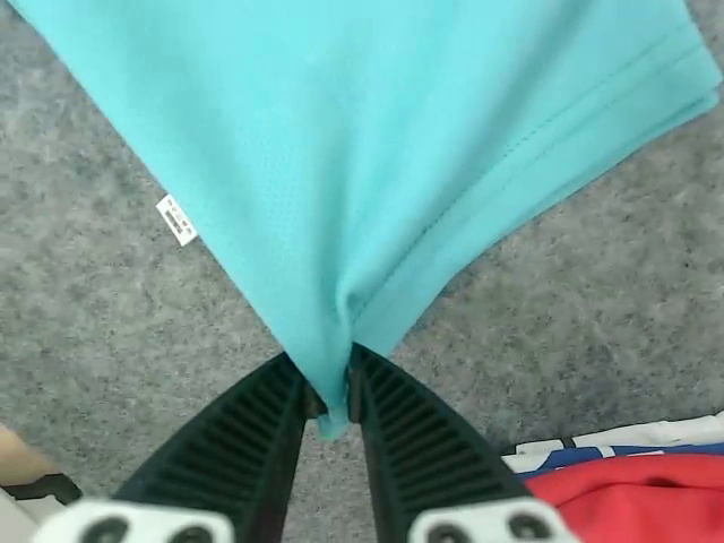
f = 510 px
Query: For pixel (83, 322) and pixel (264, 385), how much farther from the camera is the first in cm? No need to be exact. Answer in JSON.
Result: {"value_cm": 6}
Query: what depth is pixel (606, 195) at
Report lengths in cm. No need to be exact. Answer in JSON.
Result: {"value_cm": 17}
Query: Estimate the distance between the camera and pixel (489, 354). Report lengths in cm. No need to be exact. Answer in JSON.
Result: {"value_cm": 19}
Query: Which of the two, pixel (387, 441) or pixel (522, 95), is further from the camera? Answer in JSON.
Result: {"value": "pixel (522, 95)"}
Query: Give me the range from the camera to pixel (415, 401). Report lengths in cm. No need to be exact. Answer in JSON.
Result: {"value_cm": 11}
Query: Find the real distance, not the image one, between pixel (83, 322) and pixel (387, 441). Report lengths in cm. No need to be exact. Answer in JSON.
Result: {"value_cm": 13}
